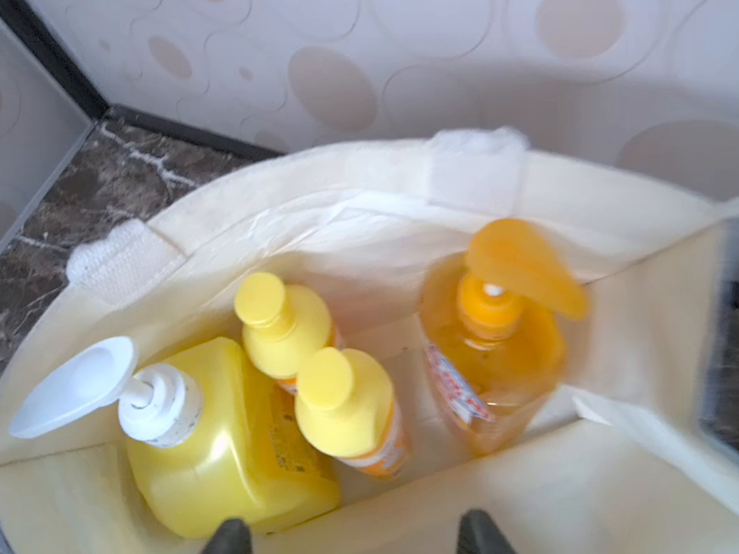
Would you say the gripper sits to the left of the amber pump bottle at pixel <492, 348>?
Yes.
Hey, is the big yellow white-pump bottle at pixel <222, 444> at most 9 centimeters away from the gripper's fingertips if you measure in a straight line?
No.
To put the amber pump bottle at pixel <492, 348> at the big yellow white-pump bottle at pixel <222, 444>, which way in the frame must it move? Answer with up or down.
Down.
